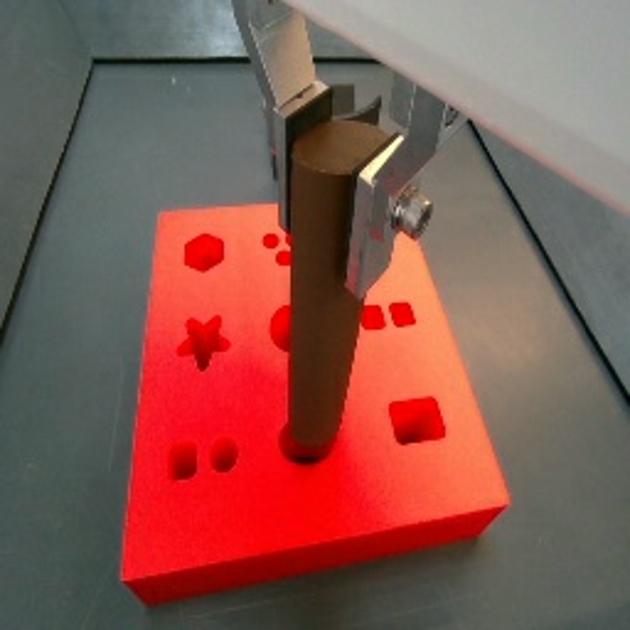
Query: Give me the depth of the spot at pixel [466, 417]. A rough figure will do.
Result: 26 cm.
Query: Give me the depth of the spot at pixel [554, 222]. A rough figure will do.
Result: 42 cm.
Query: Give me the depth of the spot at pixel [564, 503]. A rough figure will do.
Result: 29 cm.
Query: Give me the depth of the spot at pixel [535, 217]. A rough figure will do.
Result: 44 cm.
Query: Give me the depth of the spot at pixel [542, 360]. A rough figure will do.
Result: 35 cm.
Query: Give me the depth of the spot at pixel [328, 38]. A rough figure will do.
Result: 60 cm.
